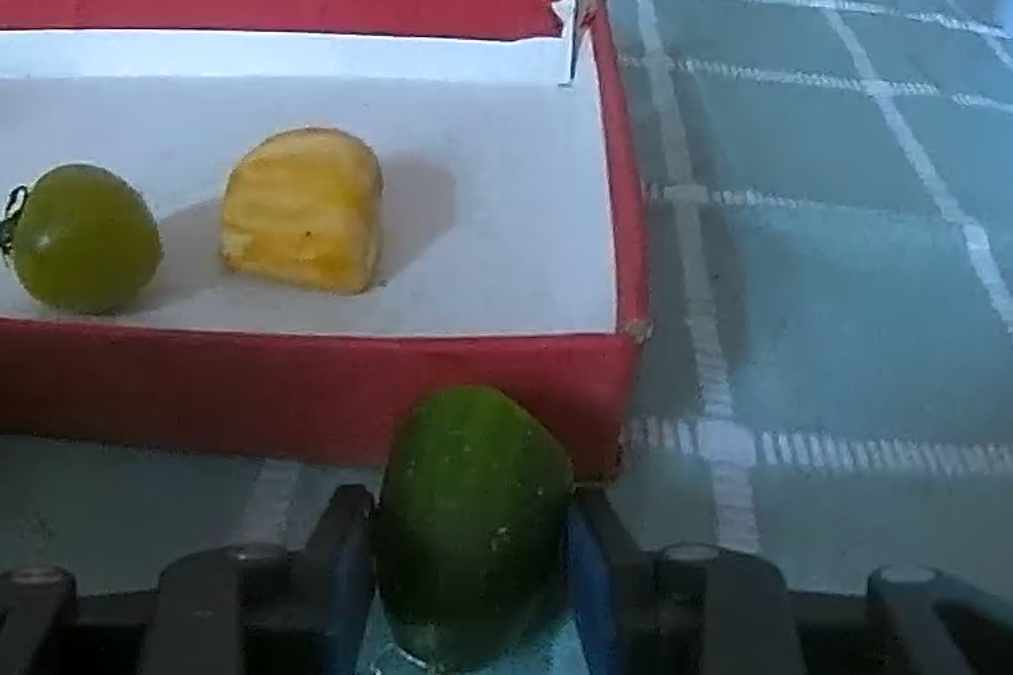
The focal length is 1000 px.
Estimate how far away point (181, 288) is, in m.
0.24
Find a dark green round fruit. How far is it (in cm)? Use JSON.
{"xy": [81, 236], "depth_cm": 21.4}
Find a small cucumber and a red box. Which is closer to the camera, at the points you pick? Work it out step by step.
Small cucumber: at (473, 489), depth ≈ 13.2 cm
Red box: at (317, 392), depth ≈ 17.8 cm
Comparison: 13.2 < 17.8
Closer to the camera: small cucumber
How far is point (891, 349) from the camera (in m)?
0.23
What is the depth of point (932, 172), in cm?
31.5
